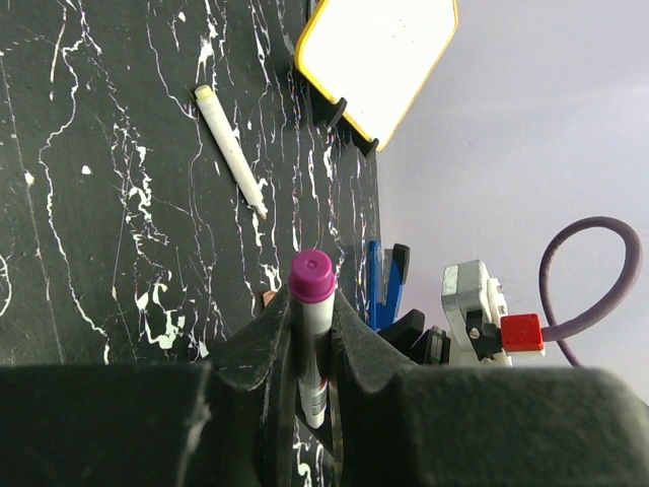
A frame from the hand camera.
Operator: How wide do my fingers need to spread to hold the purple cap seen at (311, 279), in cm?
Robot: 1.2 cm or so.
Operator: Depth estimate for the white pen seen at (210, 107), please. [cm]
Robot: Depth: 25.7 cm.
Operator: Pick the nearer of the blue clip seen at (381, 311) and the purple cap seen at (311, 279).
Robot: That's the purple cap.
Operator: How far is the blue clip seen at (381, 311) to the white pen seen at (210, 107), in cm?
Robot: My estimate is 46.9 cm.
